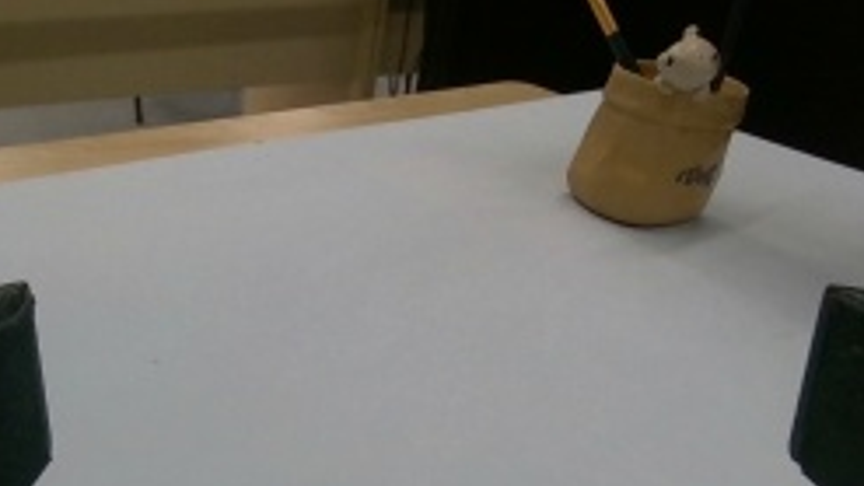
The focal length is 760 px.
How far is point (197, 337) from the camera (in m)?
0.29
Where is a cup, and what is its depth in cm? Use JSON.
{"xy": [652, 152], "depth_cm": 40.4}
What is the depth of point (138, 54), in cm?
164.3
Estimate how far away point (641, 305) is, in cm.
34.7
